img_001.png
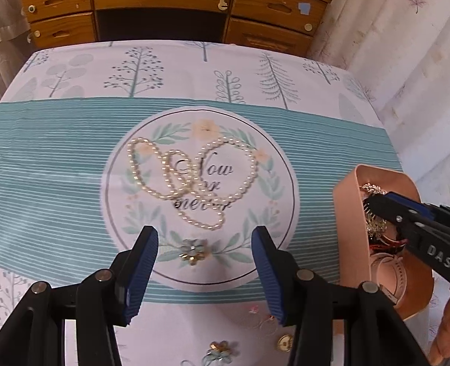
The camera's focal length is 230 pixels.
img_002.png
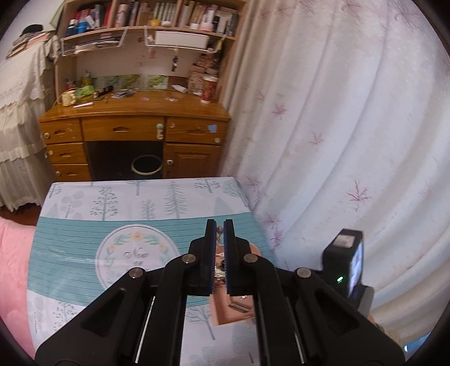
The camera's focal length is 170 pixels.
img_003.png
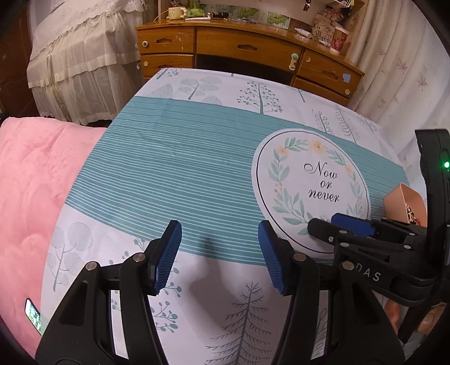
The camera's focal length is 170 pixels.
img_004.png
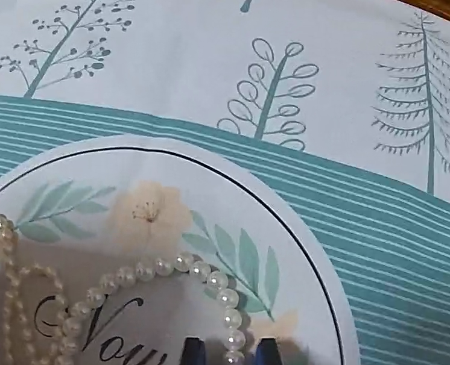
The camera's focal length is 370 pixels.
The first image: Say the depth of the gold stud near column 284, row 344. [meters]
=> 0.173 m
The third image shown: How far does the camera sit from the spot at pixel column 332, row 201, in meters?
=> 0.198 m
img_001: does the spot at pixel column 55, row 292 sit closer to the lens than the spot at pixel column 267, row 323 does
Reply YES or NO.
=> YES
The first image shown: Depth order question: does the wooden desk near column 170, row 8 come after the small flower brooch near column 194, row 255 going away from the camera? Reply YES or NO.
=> YES
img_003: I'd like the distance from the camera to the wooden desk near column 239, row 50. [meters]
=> 0.660 m
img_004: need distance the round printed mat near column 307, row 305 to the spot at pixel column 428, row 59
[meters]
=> 0.169 m
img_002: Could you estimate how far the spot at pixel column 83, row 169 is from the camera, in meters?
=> 0.873 m
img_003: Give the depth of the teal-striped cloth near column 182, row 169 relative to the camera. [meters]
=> 0.206 m
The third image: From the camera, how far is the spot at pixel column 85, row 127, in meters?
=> 0.435 m
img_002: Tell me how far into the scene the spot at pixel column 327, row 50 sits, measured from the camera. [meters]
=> 0.319 m
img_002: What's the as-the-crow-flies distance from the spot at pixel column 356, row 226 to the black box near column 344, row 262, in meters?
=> 0.274 m
